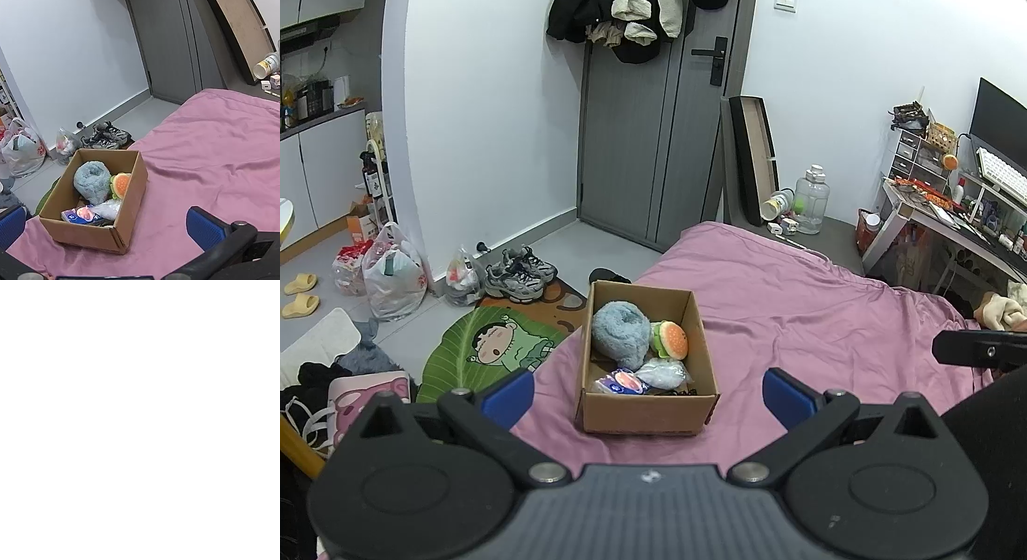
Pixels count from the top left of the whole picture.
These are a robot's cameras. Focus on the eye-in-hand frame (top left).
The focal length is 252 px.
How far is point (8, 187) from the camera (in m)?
1.520
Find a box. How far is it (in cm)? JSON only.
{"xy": [94, 233], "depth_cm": 41.4}
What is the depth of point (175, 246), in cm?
42.1
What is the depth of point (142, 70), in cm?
185.6
